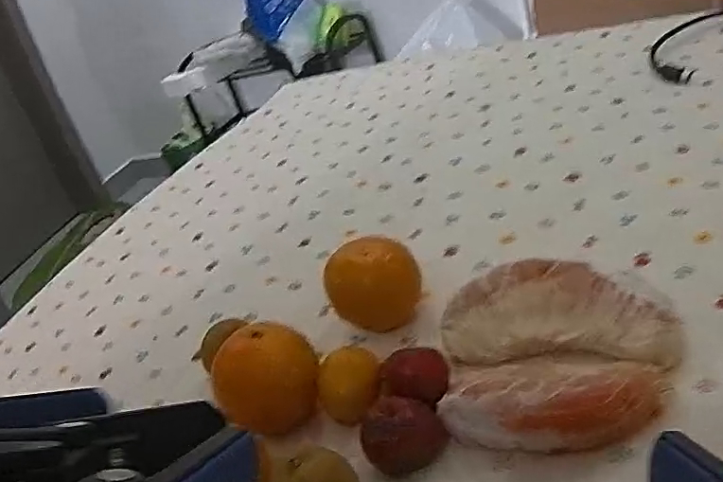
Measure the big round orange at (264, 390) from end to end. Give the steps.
Actual size: about 4.1 cm
Opposite edges: (264, 323), (264, 436)
Apparent size = 436 - 323 = 113 px
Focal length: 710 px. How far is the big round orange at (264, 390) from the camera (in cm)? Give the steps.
Depth = focal length * actual size / apparent size = 710 * 4.1 / 113 = 25.8 cm
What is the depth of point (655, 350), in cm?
22.6
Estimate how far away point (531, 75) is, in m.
0.47
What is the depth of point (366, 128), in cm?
48.2
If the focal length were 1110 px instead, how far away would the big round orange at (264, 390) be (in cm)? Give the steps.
Depth = focal length * actual size / apparent size = 1110 * 4.1 / 113 = 40.3 cm
